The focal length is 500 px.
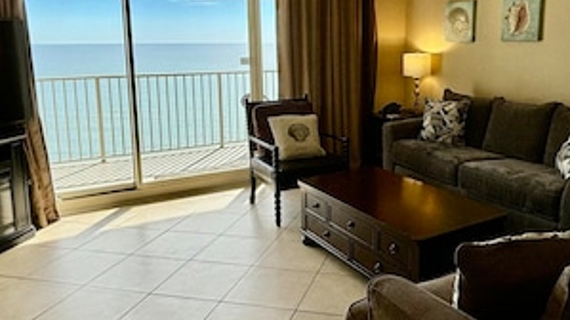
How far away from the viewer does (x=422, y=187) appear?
3.19 m

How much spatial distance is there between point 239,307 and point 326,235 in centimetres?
73

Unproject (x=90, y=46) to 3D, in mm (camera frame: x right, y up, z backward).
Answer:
(-1840, 1124, -5034)

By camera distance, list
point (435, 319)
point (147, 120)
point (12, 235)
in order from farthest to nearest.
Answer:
point (147, 120), point (12, 235), point (435, 319)

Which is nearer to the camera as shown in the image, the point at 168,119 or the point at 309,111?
the point at 309,111

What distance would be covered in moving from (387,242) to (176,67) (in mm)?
3945

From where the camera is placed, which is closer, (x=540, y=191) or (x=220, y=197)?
(x=540, y=191)

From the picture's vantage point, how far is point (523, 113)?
3.74m

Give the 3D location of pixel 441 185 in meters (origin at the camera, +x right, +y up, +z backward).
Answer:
(1.25, -0.20, -3.79)

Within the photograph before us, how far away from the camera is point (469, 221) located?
2.55 meters

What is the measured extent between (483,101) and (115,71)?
3702 millimetres

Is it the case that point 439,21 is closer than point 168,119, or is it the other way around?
point 439,21

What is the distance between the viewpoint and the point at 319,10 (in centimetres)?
484

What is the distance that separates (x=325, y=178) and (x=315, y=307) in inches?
40.8

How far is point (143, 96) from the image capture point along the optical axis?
18.4 feet

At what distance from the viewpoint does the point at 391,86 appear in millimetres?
5510

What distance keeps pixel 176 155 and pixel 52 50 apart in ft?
6.57

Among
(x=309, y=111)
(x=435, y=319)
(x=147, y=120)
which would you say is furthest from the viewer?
(x=147, y=120)

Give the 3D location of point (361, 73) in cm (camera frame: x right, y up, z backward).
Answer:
(84, 94, -517)

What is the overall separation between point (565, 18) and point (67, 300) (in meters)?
3.96

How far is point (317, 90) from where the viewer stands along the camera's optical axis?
4977 millimetres

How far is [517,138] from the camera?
3711 mm

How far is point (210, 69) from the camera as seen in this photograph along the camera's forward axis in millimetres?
5981
